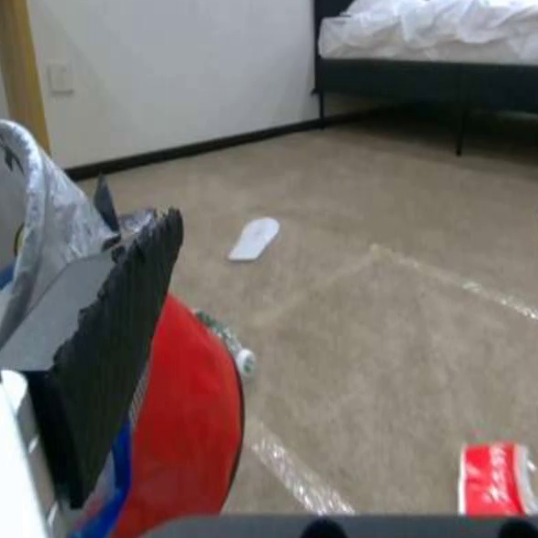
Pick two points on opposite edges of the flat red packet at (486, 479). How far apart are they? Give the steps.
Physical span ~ 8.5 cm
Opposite edges: (458, 479), (530, 479)
Span in pixels = 530 - 458 = 72 px
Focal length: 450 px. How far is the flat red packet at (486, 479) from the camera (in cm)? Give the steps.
Depth = focal length * physical span / span in pixels = 450 * 8.5 / 72 = 53.1 cm
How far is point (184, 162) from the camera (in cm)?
216.4
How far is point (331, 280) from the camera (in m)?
1.083
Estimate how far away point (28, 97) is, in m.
1.376
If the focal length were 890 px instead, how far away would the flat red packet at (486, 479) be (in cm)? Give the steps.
Depth = focal length * physical span / span in pixels = 890 * 8.5 / 72 = 105.1 cm
